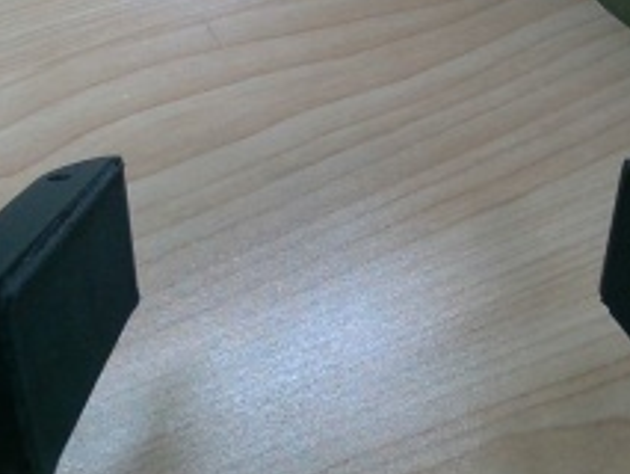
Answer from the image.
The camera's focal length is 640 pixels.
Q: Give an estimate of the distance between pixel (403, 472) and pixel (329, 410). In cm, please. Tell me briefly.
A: Straight-line distance, pixel (403, 472) to pixel (329, 410): 1.7 cm.
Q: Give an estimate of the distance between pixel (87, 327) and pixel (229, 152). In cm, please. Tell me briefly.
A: Straight-line distance, pixel (87, 327) to pixel (229, 152): 7.3 cm.
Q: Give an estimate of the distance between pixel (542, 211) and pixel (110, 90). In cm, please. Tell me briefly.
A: Straight-line distance, pixel (542, 211) to pixel (110, 90): 11.0 cm.
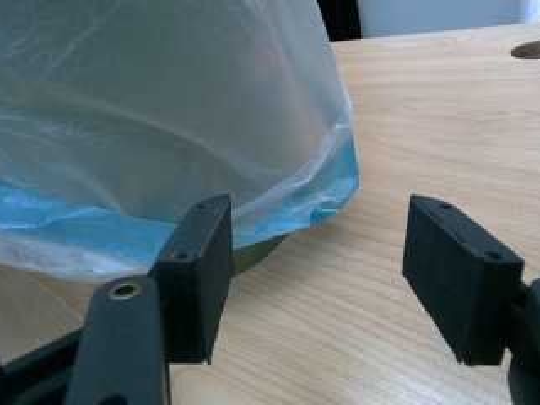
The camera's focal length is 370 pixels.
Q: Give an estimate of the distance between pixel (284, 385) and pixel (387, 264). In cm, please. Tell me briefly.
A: Straight-line distance, pixel (284, 385) to pixel (387, 264): 8.4 cm.
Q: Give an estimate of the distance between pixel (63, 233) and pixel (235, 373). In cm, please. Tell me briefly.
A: Straight-line distance, pixel (63, 233) to pixel (235, 373): 10.4 cm.
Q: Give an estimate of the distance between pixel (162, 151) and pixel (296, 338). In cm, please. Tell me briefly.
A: Straight-line distance, pixel (162, 151) to pixel (296, 338): 11.1 cm.
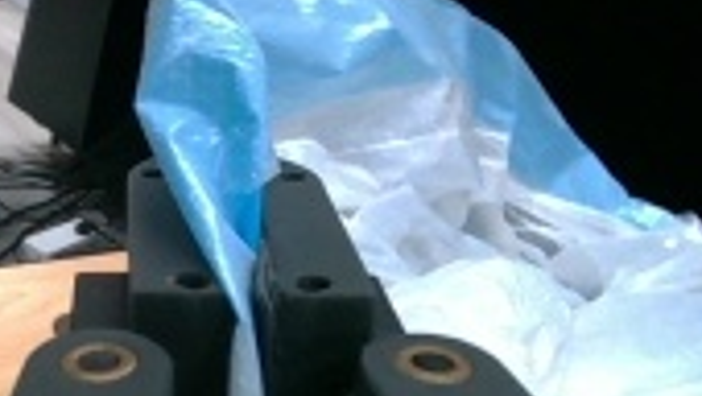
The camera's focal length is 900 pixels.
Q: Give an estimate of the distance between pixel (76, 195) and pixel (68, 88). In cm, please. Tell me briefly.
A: Straight-line distance, pixel (76, 195) to pixel (68, 88): 26.7 cm.
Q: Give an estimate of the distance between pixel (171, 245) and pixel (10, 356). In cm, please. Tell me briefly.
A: Straight-line distance, pixel (171, 245) to pixel (10, 356): 45.0 cm.
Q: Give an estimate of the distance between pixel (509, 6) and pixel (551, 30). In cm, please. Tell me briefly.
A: Straight-line distance, pixel (509, 6) to pixel (551, 30): 7.6 cm.
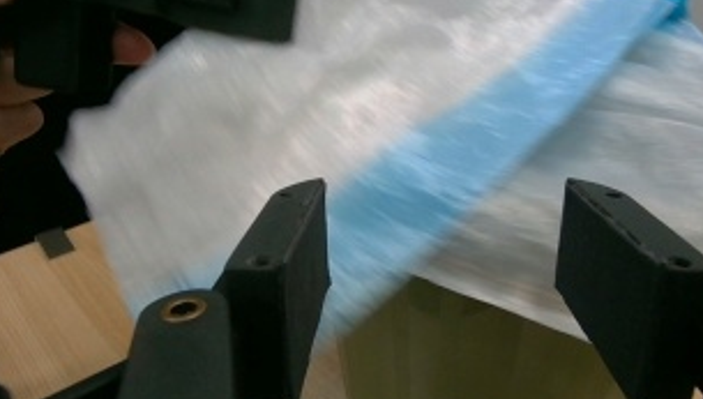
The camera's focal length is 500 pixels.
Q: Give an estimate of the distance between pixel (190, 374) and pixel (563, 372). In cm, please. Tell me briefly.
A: Straight-line distance, pixel (190, 374) to pixel (563, 372): 14.0 cm.
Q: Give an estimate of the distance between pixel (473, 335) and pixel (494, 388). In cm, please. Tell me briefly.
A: Straight-line distance, pixel (473, 335) to pixel (494, 388): 2.6 cm.
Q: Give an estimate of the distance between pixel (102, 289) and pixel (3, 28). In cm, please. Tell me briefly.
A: Straight-line distance, pixel (102, 289) to pixel (3, 28): 28.6 cm.
